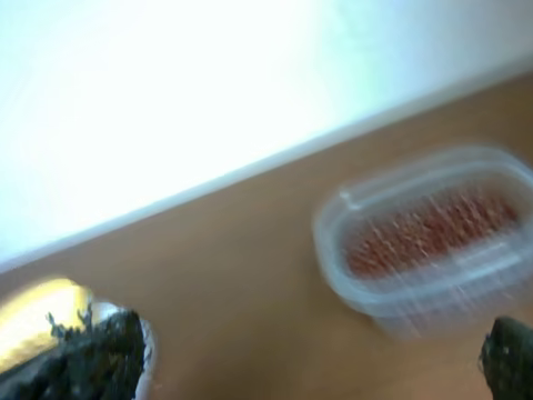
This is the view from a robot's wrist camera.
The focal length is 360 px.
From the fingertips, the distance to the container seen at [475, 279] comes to 149 mm.
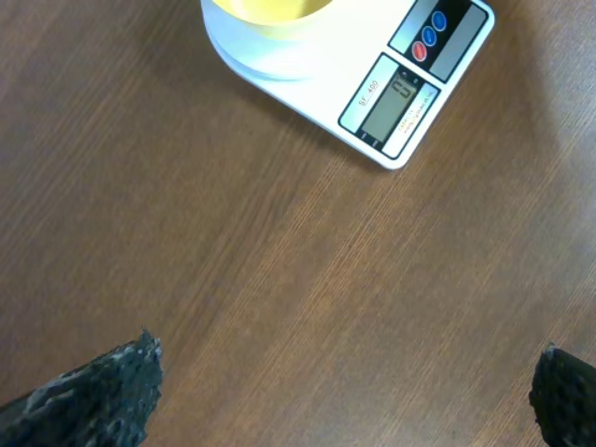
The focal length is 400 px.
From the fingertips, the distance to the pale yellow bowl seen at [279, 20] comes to 240 mm.
